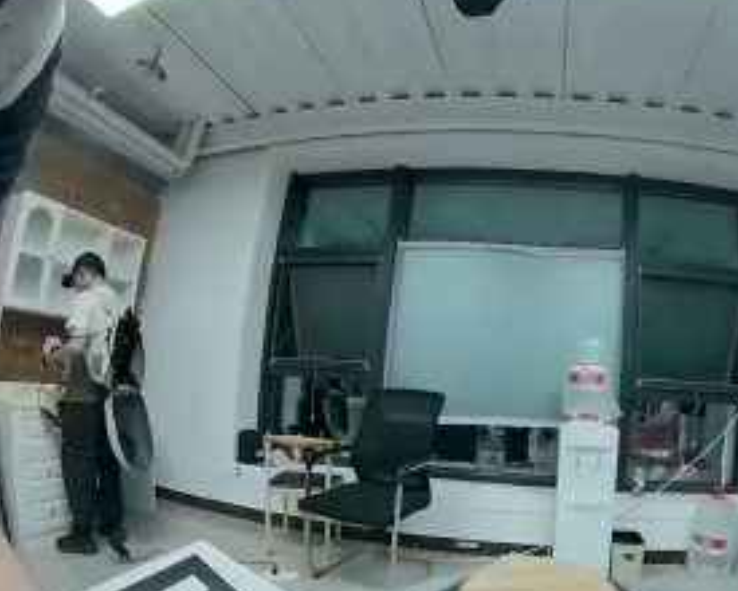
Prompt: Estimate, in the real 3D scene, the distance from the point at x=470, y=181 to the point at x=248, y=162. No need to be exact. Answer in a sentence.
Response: Measured point to point, the point at x=470, y=181 and the point at x=248, y=162 are 174 cm apart.

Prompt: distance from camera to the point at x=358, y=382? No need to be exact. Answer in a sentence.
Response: The z-distance from the camera to the point at x=358, y=382 is 295 cm.

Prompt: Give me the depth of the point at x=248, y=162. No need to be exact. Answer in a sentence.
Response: The picture puts the point at x=248, y=162 at a depth of 342 cm.

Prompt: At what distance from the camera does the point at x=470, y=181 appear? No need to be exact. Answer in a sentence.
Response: The z-distance from the camera to the point at x=470, y=181 is 298 cm.

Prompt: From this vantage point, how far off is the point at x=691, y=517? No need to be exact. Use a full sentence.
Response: The distance between the camera and the point at x=691, y=517 comes out to 154 cm.

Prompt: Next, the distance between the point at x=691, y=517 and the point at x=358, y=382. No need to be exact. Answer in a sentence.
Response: The point at x=691, y=517 and the point at x=358, y=382 sit about 238 cm from each other.

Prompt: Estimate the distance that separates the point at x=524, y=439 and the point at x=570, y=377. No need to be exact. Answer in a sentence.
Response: A straight line from the point at x=524, y=439 to the point at x=570, y=377 would be 73 cm long.

